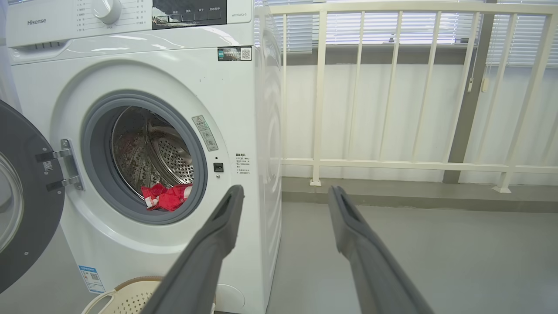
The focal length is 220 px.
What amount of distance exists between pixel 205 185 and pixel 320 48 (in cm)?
107.9

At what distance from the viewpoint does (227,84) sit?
0.419 m

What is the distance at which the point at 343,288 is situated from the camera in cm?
73.5

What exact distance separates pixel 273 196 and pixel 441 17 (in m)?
1.372

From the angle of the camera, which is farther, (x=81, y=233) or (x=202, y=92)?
(x=81, y=233)

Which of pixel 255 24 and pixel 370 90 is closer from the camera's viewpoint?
pixel 255 24

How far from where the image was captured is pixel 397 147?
140.1cm

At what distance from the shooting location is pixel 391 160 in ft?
4.630

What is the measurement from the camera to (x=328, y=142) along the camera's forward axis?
1464 mm

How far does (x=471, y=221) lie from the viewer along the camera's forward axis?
1.111 meters

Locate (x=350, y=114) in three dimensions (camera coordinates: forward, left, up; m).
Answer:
(1.393, -0.469, 0.386)

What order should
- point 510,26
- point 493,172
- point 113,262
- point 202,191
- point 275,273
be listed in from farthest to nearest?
point 493,172, point 510,26, point 275,273, point 113,262, point 202,191

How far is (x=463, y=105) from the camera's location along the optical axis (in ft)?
4.211

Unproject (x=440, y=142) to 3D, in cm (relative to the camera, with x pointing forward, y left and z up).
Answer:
(139.9, -108.5, 20.4)

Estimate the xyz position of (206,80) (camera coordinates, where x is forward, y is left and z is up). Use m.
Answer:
(0.422, 0.142, 0.184)

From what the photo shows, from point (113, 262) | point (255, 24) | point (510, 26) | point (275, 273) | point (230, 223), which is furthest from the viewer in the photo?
point (510, 26)

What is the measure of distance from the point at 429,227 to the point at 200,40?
1.258 m

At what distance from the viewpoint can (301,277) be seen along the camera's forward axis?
2.582 feet

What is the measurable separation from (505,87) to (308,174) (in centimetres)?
128.4

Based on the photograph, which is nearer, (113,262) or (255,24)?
(255,24)

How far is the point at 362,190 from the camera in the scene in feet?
4.468

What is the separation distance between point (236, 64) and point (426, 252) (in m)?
1.029

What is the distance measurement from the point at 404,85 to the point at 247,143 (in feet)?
4.209
